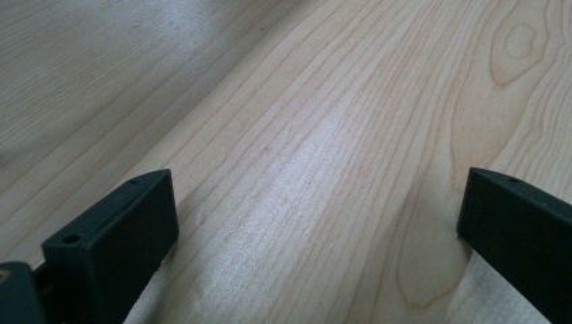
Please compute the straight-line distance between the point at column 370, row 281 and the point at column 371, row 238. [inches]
0.5in

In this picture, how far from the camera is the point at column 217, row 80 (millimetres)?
108mm

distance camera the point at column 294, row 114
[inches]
4.0in

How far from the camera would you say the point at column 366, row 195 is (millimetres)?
90mm

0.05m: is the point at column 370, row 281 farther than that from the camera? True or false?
True

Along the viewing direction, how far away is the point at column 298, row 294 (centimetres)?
7.8cm

